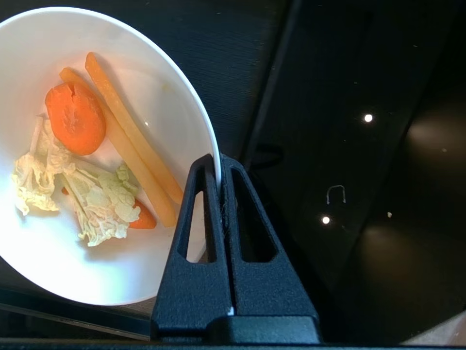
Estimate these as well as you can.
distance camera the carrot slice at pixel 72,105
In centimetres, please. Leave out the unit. 15.4
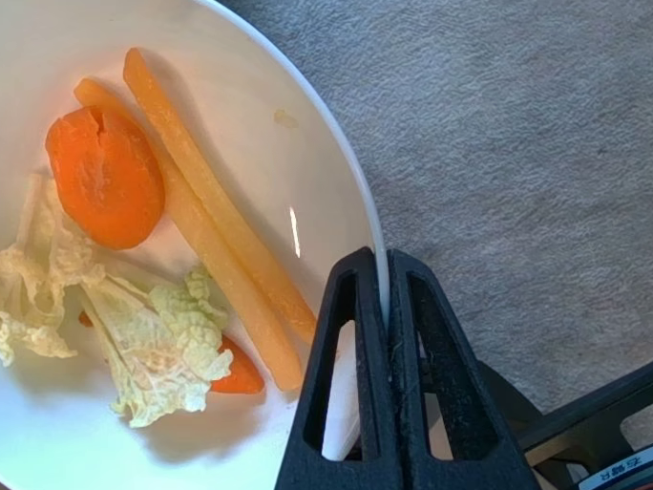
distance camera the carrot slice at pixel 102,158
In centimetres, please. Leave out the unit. 15.1
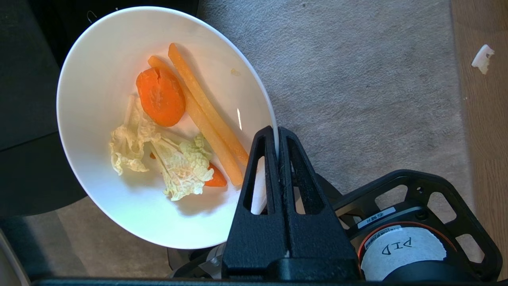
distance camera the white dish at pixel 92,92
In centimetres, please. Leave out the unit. 14.4
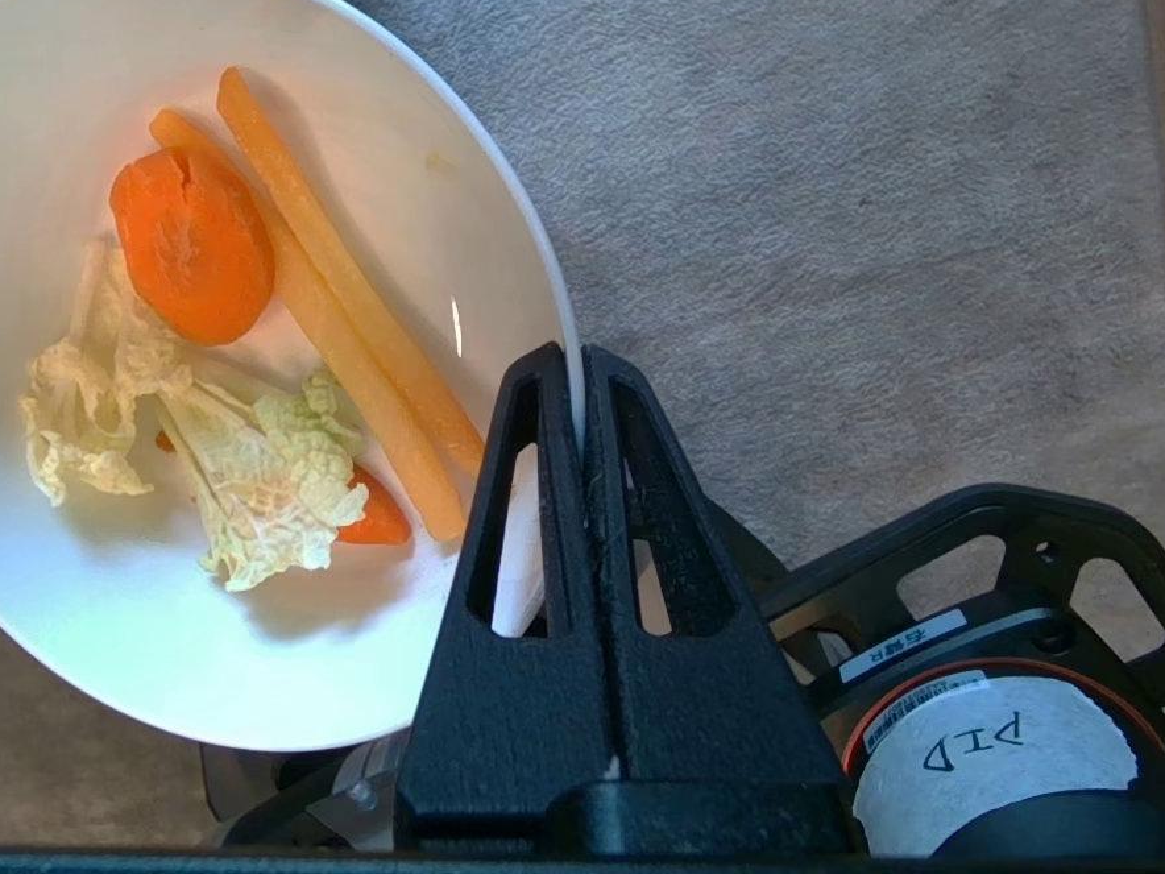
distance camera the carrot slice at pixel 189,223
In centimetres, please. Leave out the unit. 14.8
